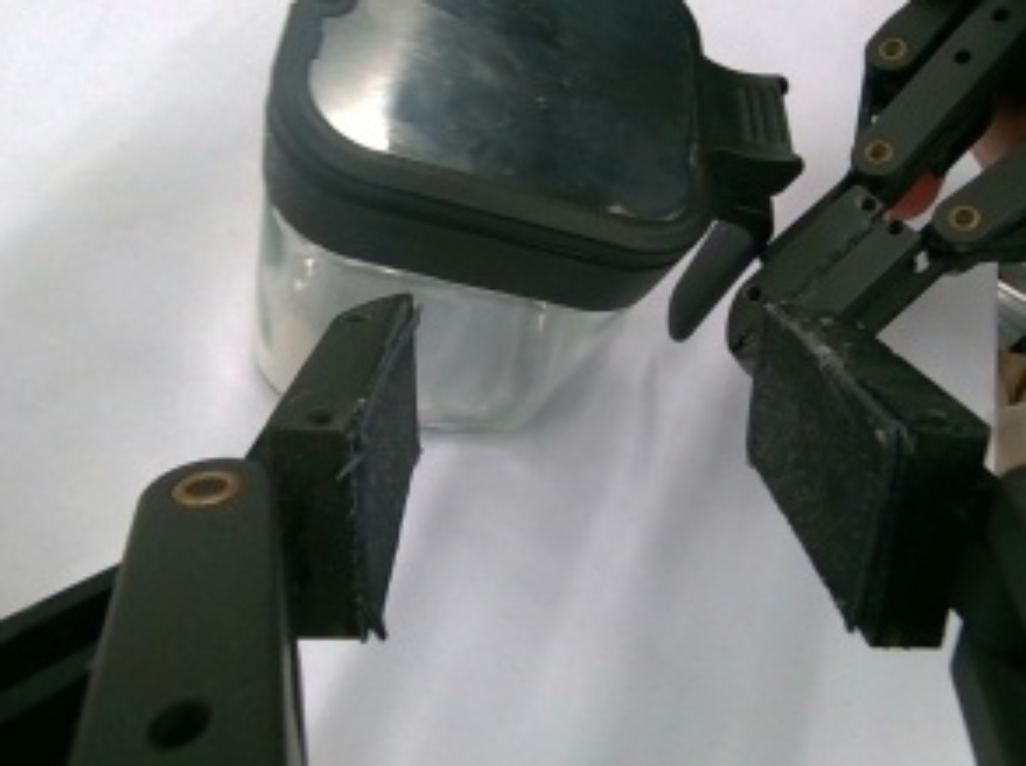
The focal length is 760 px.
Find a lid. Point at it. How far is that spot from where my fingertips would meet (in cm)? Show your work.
Where the fingertips would meet: at (580, 389), depth ≈ 11.2 cm
Lid: at (491, 145), depth ≈ 11.4 cm
Ahead = object depth - fingertip depth = 11.4 - 11.2 = 0.2 cm
Right of the fingertips ≈ -1.3 cm
Down from the fingertips ≈ -3.7 cm
Total distance = √(ahead² + right² + down²) = √(0.2² + (-1.3)² + (-3.7)²) = 3.9 cm
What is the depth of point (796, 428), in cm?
9.3
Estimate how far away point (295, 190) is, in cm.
11.3
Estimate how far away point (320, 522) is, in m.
0.073
